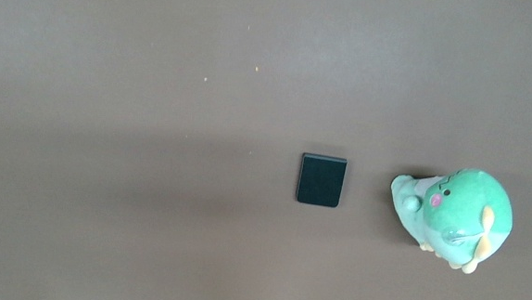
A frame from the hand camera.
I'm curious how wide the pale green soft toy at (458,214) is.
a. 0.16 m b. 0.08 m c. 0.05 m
a
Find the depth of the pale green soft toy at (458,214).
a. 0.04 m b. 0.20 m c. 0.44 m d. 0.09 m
c
